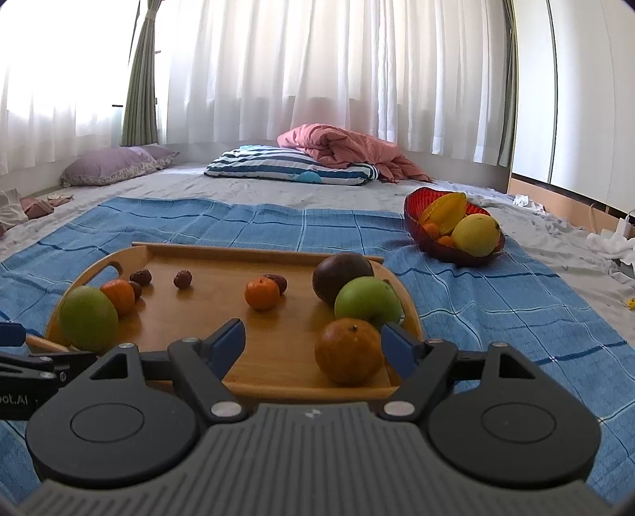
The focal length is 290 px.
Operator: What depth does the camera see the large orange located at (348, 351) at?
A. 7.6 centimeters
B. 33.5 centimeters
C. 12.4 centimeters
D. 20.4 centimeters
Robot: D
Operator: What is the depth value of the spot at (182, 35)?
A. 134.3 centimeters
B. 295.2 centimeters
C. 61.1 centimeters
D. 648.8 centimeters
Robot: A
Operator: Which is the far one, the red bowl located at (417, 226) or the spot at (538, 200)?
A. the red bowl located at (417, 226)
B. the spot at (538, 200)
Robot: B
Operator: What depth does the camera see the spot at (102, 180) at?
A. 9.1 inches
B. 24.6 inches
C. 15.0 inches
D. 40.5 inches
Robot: D
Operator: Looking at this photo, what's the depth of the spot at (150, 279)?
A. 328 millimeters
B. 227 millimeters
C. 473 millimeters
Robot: A
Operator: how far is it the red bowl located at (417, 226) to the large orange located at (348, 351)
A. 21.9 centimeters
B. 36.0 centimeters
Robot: B
